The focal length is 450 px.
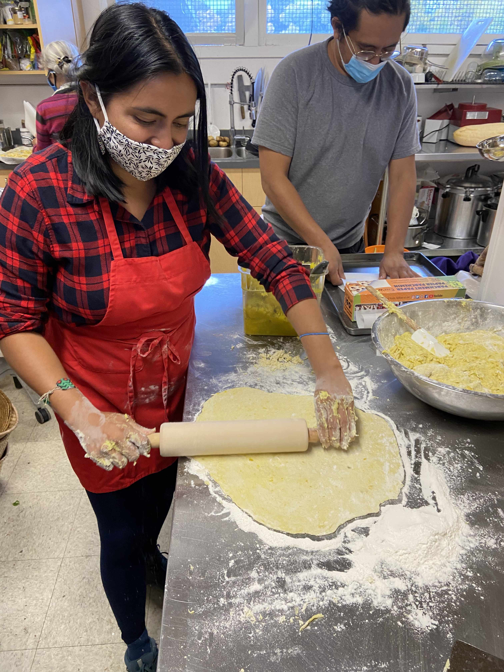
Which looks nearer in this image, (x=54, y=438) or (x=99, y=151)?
(x=99, y=151)

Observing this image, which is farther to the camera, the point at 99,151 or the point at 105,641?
the point at 105,641

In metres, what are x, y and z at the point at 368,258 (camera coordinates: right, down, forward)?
(0.48, -0.32, 1.87)

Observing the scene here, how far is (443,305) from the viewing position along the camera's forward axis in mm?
1332

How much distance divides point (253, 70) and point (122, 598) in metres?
3.74

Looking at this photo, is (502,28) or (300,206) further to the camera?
(502,28)

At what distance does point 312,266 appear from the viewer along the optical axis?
1.43 m

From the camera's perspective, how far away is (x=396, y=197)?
76.7 inches

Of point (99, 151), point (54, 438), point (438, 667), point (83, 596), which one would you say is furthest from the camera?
point (54, 438)

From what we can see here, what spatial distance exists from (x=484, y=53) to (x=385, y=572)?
396cm

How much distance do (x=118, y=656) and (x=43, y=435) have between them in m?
1.25

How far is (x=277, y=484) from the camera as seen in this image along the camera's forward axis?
35.8 inches

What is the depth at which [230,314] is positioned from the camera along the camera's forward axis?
1.53 meters

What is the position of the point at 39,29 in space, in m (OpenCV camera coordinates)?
(-1.47, -2.11, 3.11)

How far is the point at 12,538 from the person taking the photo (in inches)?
72.8

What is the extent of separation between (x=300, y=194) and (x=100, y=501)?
1364 mm

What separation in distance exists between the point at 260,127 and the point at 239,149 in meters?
1.98

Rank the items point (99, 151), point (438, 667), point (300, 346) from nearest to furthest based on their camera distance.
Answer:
point (438, 667) → point (99, 151) → point (300, 346)

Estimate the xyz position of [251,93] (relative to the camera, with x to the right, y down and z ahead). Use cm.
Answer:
(0, -192, 357)

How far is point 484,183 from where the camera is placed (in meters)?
3.18

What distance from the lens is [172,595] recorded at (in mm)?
712

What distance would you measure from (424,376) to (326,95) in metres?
1.18

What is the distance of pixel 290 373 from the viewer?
1240 mm
